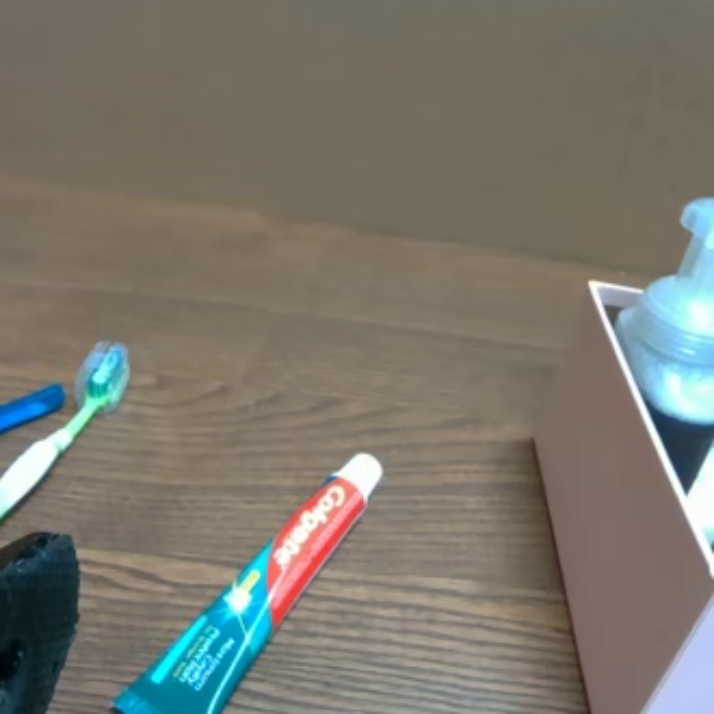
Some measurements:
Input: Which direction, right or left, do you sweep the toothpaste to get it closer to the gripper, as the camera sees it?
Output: Right
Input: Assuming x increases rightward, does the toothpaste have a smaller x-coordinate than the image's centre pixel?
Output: Yes
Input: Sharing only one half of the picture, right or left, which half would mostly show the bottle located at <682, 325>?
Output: Right
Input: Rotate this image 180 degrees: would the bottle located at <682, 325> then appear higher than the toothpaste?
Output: No
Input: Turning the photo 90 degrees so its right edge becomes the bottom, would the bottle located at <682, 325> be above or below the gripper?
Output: Below
